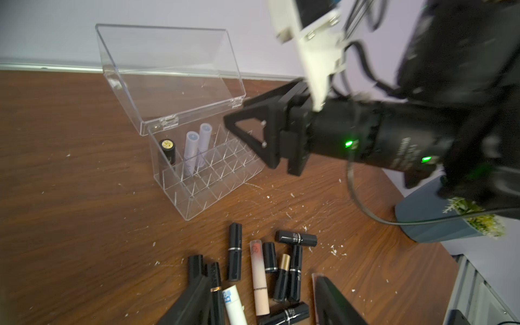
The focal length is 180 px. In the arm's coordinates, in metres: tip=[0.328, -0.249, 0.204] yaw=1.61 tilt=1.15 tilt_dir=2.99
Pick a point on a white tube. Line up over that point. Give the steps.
White tube: at (231, 299)
Where the gripper would land: (203, 306)
Error right in the image ≈ 0.030 m
Error up in the image ≈ 0.006 m
Image right, in the arm's axes = (cos(yaw), sin(yaw)) = (cos(1.61), sin(1.61)) = (-0.039, 0.999)
Image up, in the arm's axes = (-sin(yaw), cos(yaw)) = (-0.999, -0.039)
Move = error right × image right + error up × image up = 0.030 × (-0.039, 0.999) + 0.006 × (-0.999, -0.039) = (-0.007, 0.030) m
Goal = tip + move = (0.328, -0.249) + (-0.007, 0.030) = (0.321, -0.219) m
Length of the move = √((-0.007)² + 0.030²) = 0.031 m
Lined up already (within 0.02 m)? 0.031 ≥ 0.02, so no
